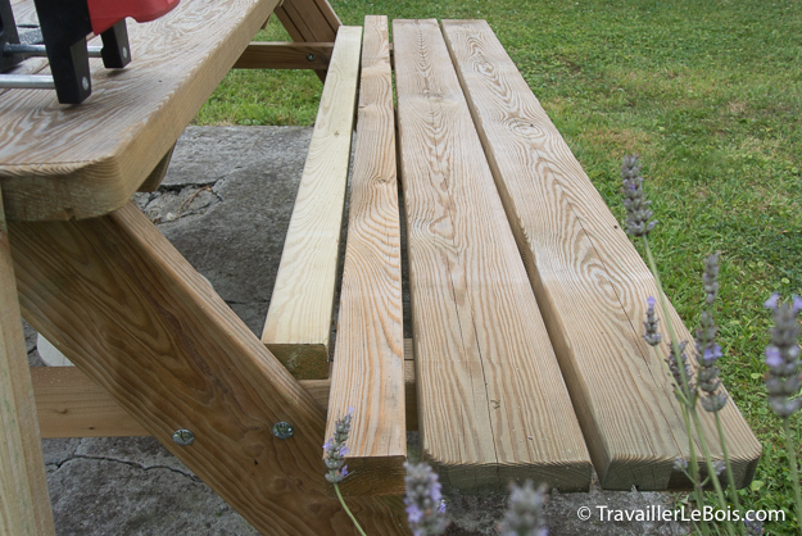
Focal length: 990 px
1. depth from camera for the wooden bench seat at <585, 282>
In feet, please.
5.3 ft
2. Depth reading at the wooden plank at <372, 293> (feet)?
5.3 ft
